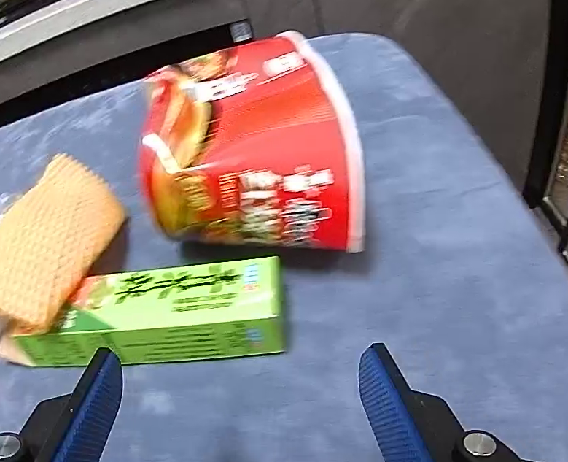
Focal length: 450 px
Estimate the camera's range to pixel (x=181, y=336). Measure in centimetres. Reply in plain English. Close to 20.6 centimeters.
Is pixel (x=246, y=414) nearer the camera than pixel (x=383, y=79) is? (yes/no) Yes.
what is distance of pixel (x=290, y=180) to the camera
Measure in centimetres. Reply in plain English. 20.5 centimeters, roughly.
